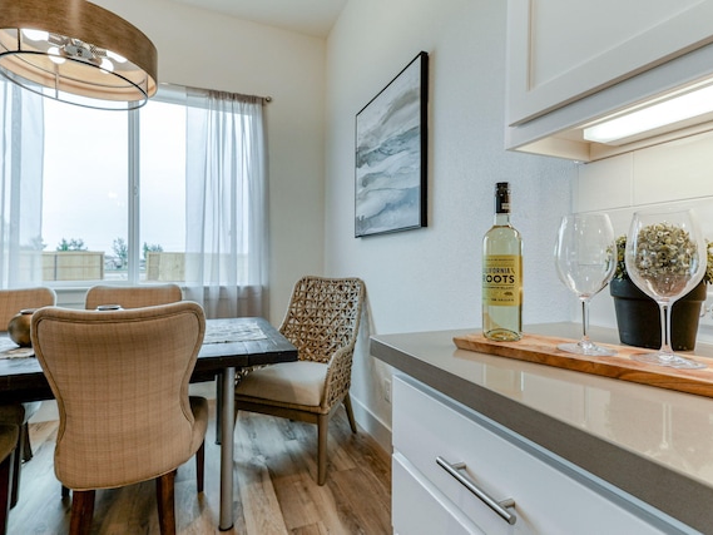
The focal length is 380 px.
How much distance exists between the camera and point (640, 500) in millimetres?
355

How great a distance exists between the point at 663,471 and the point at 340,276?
8.77 ft

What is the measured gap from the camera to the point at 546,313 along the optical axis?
116cm

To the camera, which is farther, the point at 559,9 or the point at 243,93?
the point at 243,93

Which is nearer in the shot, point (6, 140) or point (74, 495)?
point (74, 495)

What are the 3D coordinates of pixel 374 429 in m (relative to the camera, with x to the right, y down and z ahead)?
(0.11, 0.96, 2.29)

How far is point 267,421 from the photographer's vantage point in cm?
257

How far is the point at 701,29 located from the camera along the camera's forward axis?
52 centimetres

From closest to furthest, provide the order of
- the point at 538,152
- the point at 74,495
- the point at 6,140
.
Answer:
the point at 538,152 → the point at 74,495 → the point at 6,140

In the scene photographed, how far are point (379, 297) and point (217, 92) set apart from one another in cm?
203

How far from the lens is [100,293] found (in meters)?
2.25

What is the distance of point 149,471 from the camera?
128cm

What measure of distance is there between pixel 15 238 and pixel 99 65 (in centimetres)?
162

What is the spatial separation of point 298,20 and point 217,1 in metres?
0.60

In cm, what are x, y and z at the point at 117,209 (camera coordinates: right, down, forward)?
(-176, -43, 290)

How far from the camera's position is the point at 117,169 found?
2.90 m

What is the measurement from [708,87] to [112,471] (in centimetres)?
174

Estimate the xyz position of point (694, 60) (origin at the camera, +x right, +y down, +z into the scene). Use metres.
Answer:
(0.49, -0.30, 0.54)

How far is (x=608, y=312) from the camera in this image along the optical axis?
96 centimetres

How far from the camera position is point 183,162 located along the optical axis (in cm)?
304

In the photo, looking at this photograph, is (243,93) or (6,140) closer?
(6,140)

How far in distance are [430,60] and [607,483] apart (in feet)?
5.91

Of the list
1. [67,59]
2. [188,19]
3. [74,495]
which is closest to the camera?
[74,495]
